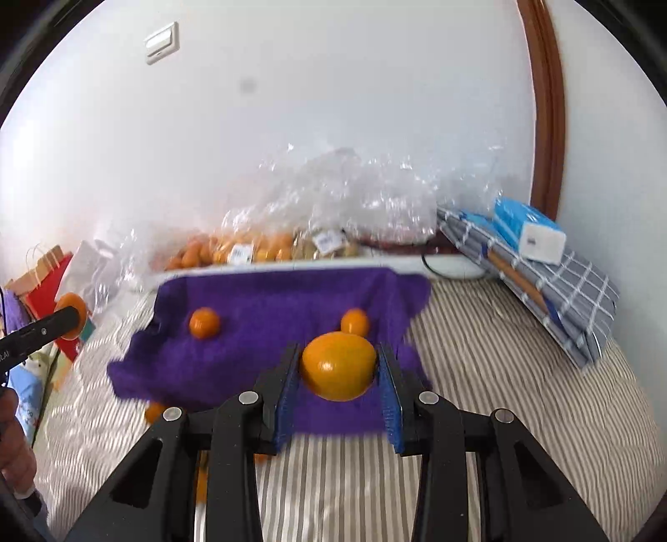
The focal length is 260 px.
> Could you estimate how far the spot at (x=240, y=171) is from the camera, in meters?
0.446 m.
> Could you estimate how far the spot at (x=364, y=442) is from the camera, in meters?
0.189 m.
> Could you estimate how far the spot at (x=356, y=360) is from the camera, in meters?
0.101 m.
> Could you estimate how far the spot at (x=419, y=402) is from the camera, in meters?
0.072 m.
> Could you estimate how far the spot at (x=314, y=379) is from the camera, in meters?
0.100 m.
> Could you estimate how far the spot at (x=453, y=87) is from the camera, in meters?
0.345 m.
